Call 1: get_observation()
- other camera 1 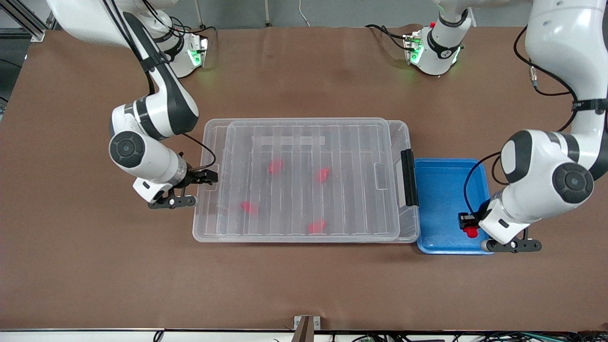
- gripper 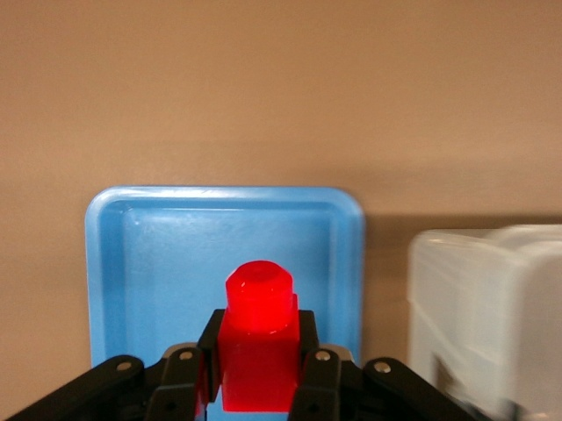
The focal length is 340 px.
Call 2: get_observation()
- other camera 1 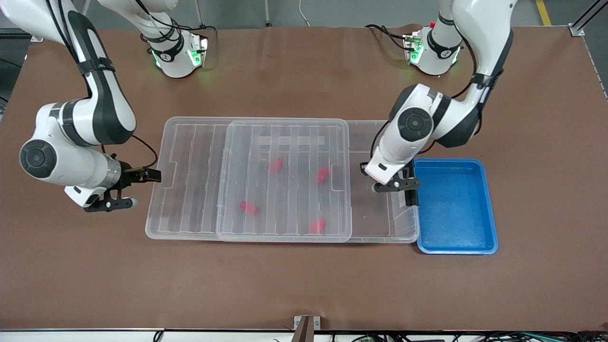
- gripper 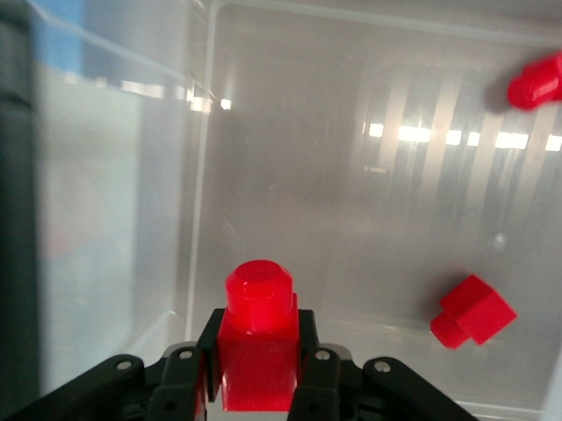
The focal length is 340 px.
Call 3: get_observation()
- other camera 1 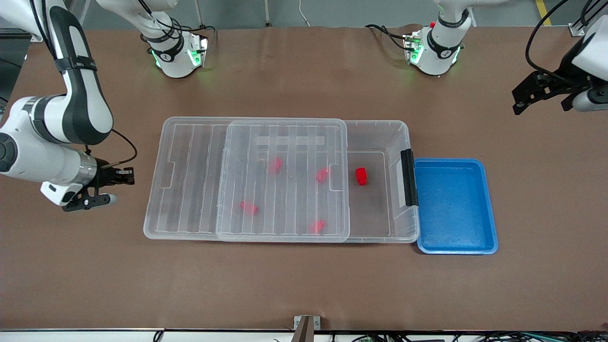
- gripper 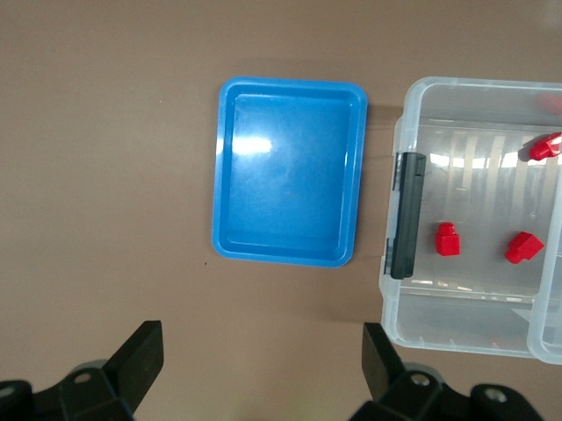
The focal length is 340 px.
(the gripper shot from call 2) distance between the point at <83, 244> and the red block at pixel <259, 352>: 21.4 centimeters.
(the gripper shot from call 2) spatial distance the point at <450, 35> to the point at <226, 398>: 26.7 centimeters.
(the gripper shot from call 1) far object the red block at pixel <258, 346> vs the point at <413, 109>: The point at <413, 109>.
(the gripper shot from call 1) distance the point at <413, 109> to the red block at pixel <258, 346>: 29.1 centimeters.
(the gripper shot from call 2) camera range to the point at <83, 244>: 27.4 centimeters.
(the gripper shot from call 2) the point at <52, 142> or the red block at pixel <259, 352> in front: The red block at pixel <259, 352>.
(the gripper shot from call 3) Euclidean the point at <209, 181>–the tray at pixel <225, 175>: 3.8 centimeters.
